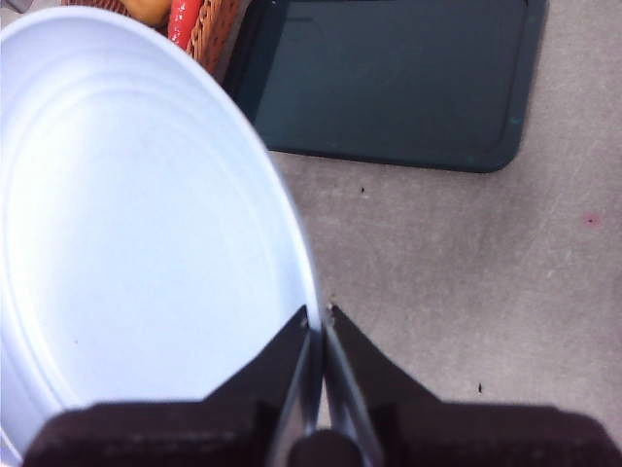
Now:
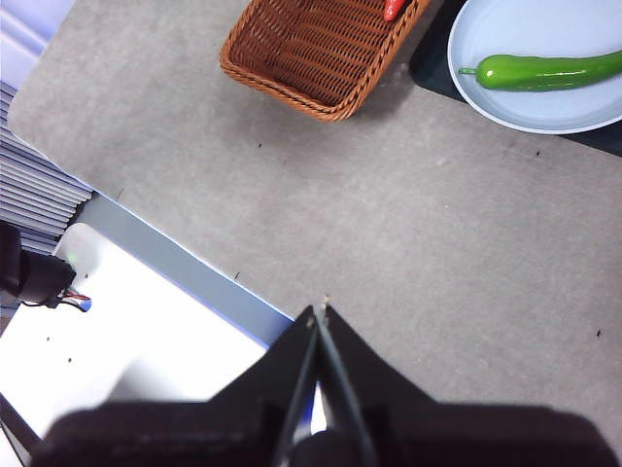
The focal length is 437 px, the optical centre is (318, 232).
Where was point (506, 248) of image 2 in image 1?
[357, 308]
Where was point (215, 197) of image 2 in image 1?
hidden
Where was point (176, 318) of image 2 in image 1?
out of view
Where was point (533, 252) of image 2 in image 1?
[385, 306]
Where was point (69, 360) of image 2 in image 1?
out of view
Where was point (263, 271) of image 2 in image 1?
hidden
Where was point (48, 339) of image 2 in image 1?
out of view
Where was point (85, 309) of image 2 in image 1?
out of view
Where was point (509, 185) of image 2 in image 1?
[343, 233]
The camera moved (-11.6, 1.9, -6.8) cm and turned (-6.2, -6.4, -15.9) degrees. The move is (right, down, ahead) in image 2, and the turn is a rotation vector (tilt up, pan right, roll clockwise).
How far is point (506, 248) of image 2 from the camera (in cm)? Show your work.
In image 1: (357, 308)
Lens distortion: small
Corrected for the turn = (357, 308) rotated by (6.2, 6.4, 15.9) degrees = (389, 276)
Parallax in x = 389 - 506 = -117 px
Pixels from centre = 389 - 318 = 71 px
Depth = (focal length · move right - pixels from centre · move ahead) / parallax = (437 · (-11.6) - 71 · (-6.8)) / (-117) = (-5069.2 - (-482.8)) / (-117) = -4586.4 / (-117) = 39.2 cm
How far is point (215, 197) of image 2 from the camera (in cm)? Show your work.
In image 1: hidden, so can't triangulate
Depth by eye ≈ 53.3 cm
